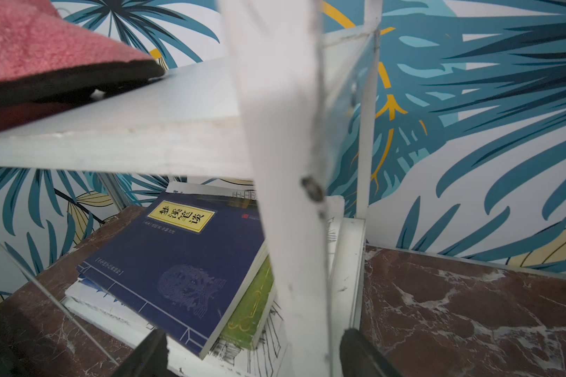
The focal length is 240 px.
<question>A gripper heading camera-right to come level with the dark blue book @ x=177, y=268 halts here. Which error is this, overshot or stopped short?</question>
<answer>overshot</answer>
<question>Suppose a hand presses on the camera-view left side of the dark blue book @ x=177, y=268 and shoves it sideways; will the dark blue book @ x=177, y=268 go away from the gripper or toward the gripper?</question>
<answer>toward the gripper</answer>
